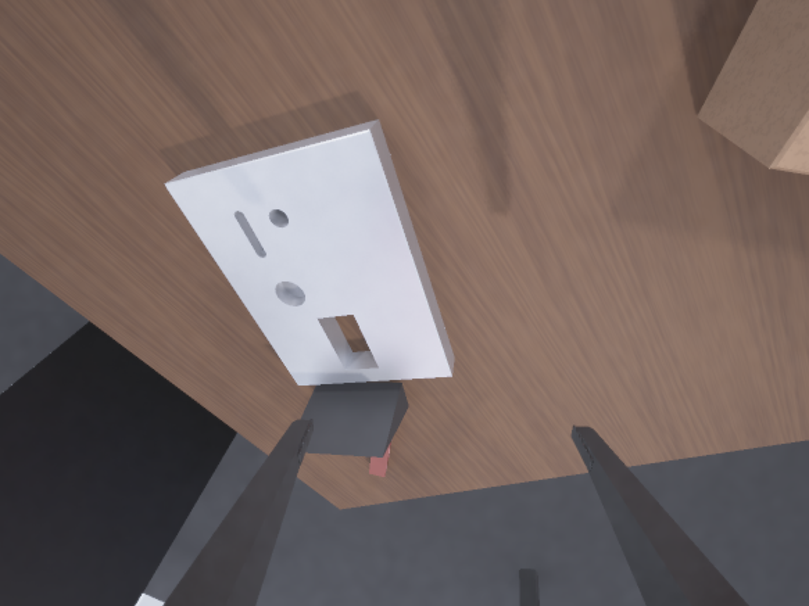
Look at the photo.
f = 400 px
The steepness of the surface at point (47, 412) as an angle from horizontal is 90°.
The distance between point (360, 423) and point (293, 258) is 3.9 inches.
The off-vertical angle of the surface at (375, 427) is 0°.
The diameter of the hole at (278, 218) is 0.3 inches.
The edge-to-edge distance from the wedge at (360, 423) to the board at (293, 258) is 0.5 inches.
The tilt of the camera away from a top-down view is 41°.
